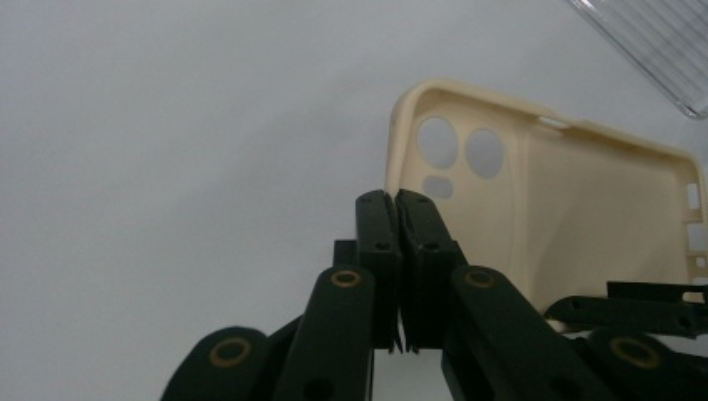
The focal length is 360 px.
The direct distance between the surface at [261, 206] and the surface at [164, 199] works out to 5.2 centimeters.
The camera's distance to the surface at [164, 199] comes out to 19.3 centimeters.
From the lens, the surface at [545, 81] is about 21.7 centimeters away.
